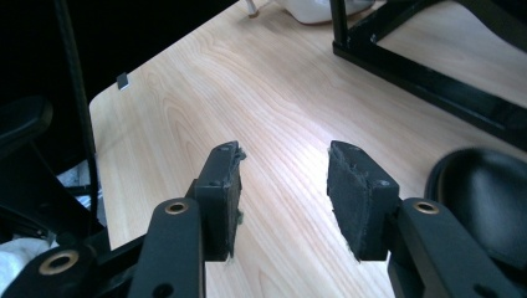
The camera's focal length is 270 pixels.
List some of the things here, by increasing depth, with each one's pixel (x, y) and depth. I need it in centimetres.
1. black metal frame: [183, 234], 7.5 cm
2. black metal frame: [504, 119], 21.4 cm

